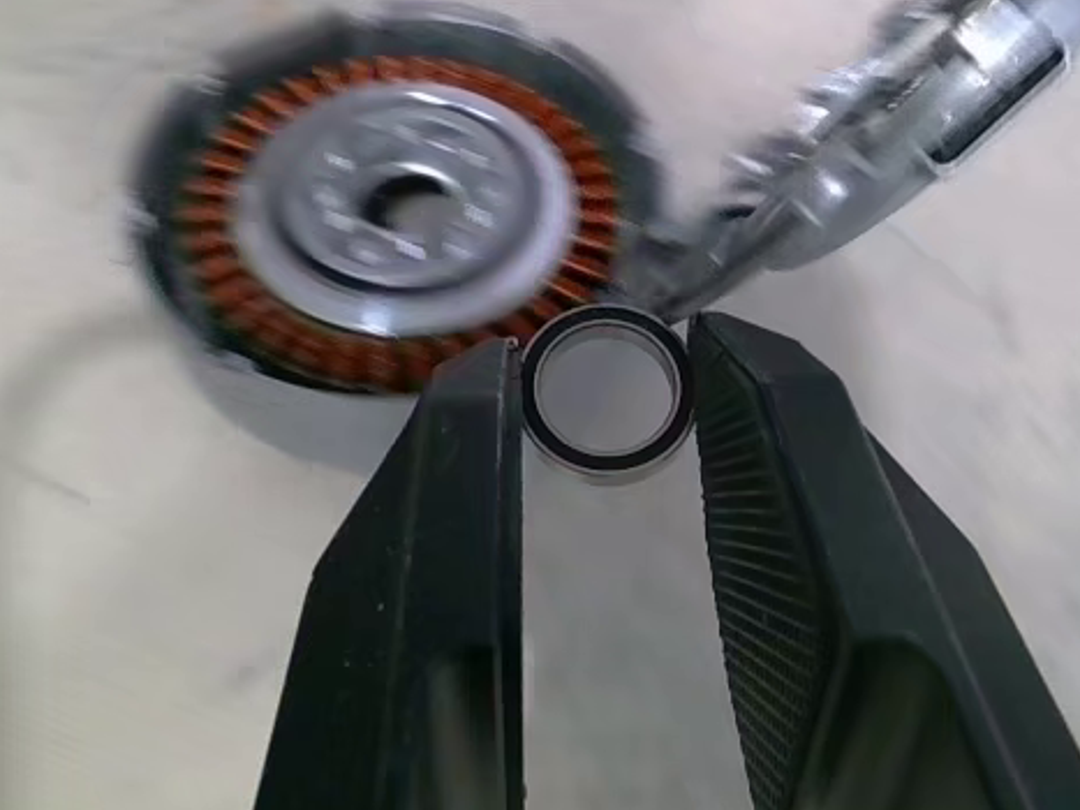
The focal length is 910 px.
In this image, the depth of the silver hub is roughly 16.0 cm.
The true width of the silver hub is 5.9 cm.
